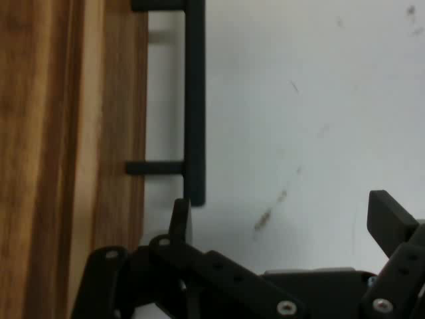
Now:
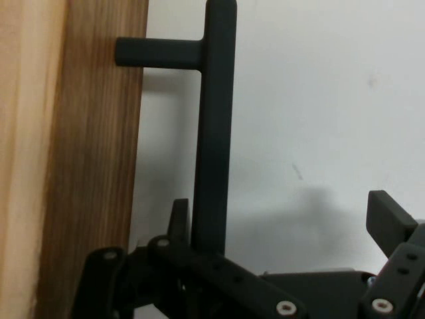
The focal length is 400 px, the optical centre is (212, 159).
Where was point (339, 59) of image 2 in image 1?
[317, 13]
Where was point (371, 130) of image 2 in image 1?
[342, 57]
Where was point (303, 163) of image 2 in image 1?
[297, 82]
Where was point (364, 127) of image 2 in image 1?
[337, 56]
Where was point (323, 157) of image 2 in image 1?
[310, 78]
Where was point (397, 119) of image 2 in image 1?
[359, 49]
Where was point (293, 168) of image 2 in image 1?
[291, 86]
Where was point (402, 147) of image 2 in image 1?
[363, 66]
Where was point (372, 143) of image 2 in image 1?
[343, 65]
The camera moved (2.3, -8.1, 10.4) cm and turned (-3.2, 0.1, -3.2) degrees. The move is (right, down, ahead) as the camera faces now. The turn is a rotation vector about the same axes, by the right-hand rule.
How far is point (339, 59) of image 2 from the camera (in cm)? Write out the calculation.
In image 1: (317, 13)
Lens distortion: small
Without the rotation = (317, 13) rotated by (3.2, -0.1, 3.2) degrees = (327, -7)
Parallax in y = -7 − 59 = -66 px
Pixels from centre = -7 − 159 = -166 px
Depth = (focal length × move down − pixels from centre × move ahead) / parallax = (400 × (-8.1) − (-166) × 10.4) / (-66) = (-3240 − (-1726.4)) / (-66) = -1513.6 / (-66) = 22.9 cm
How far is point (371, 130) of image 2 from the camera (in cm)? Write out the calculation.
In image 1: (342, 57)
Lens distortion: small
Without the rotation = (342, 57) rotated by (3.2, -0.1, 3.2) degrees = (349, 40)
Parallax in y = 40 − 130 = -90 px
Pixels from centre = 40 − 159 = -119 px
Depth = (focal length × move down − pixels from centre × move ahead) / parallax = (400 × (-8.1) − (-119) × 10.4) / (-90) = (-3240 − (-1237.6)) / (-90) = -2002.4 / (-90) = 22.2 cm
